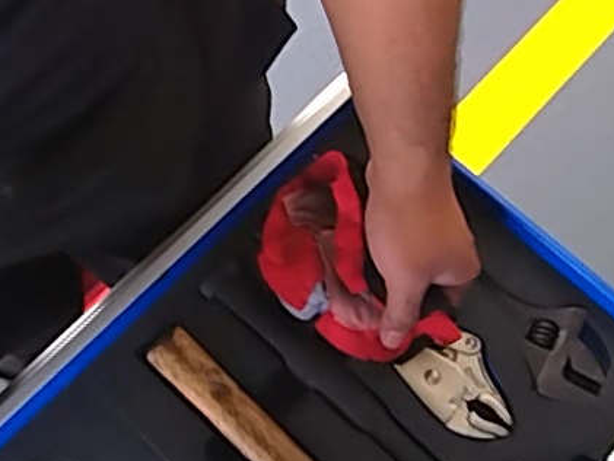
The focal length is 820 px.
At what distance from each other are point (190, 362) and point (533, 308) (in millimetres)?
244

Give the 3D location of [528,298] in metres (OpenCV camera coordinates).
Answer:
(0.157, 0.049, 0.580)

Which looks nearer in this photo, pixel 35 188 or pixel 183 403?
pixel 35 188

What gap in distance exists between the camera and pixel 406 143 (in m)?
0.485

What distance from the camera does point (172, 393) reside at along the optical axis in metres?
0.557

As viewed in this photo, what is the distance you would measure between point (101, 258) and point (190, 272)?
83 millimetres

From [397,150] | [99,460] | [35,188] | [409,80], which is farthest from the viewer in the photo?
[99,460]

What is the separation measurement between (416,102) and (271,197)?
0.161 m

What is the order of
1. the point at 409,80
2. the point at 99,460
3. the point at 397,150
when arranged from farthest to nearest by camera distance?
1. the point at 99,460
2. the point at 397,150
3. the point at 409,80

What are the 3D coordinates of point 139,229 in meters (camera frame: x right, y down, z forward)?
(-0.121, 0.000, 0.597)

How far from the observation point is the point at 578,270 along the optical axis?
1.864 ft

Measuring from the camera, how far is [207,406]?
0.548 m

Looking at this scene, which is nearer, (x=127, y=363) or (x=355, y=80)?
(x=355, y=80)

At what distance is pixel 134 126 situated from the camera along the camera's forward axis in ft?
1.447

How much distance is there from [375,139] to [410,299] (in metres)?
0.102

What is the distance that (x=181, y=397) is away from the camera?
555 mm

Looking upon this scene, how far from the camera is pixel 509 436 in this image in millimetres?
547

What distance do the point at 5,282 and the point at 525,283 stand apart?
0.384m

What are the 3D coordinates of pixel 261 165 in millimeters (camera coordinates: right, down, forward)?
(-32, -44, 585)

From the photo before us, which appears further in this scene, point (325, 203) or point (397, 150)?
point (325, 203)

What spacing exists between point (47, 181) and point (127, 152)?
0.051m

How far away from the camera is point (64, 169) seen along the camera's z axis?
15.96 inches

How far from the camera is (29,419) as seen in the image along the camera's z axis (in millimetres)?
552
